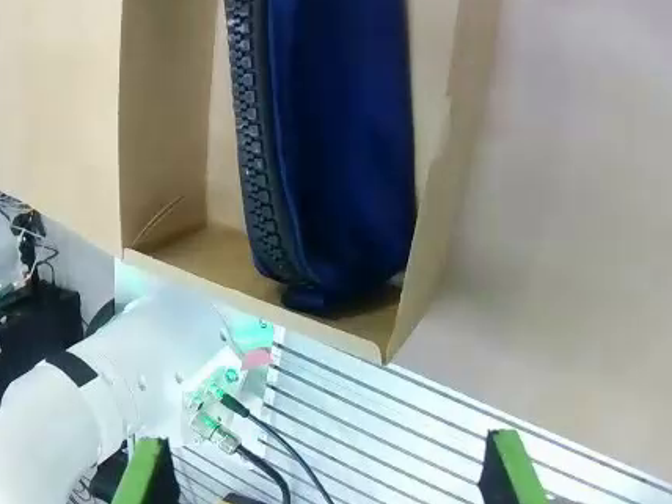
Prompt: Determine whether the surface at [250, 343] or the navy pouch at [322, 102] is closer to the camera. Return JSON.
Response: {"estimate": "navy pouch at [322, 102]"}

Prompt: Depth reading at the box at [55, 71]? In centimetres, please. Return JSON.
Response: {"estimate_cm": 33.6}

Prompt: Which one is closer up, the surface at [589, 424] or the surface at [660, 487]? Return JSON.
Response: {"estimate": "surface at [589, 424]"}

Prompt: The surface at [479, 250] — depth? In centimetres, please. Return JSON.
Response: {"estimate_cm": 32.5}

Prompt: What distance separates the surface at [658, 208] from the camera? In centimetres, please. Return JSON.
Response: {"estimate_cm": 27.0}

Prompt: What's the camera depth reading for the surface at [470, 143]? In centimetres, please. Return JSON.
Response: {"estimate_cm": 29.7}

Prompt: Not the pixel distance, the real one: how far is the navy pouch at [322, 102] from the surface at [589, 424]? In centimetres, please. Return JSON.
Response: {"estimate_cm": 25.2}

